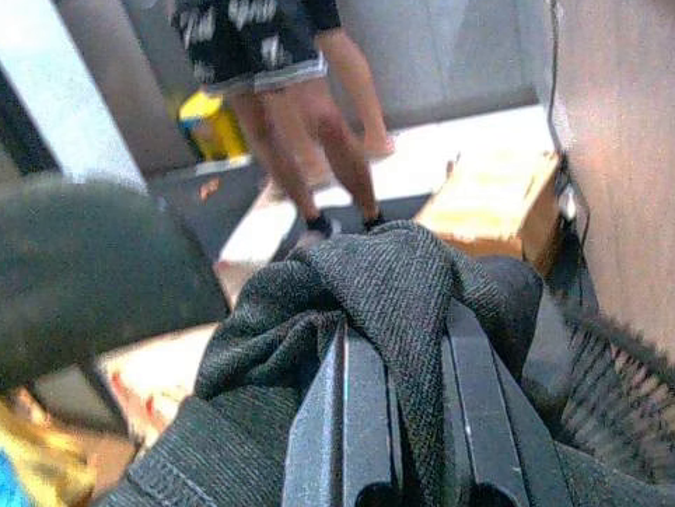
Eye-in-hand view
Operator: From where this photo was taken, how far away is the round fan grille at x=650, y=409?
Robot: around 36.4 cm
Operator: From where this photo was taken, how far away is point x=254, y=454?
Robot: around 10.0 cm
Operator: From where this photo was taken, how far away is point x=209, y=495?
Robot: around 9.4 cm
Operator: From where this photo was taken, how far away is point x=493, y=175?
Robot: around 123.4 cm
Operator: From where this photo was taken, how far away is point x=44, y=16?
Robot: around 104.2 cm
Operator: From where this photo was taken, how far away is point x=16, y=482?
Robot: around 34.7 cm
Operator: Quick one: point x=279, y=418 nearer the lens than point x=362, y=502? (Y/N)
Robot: N
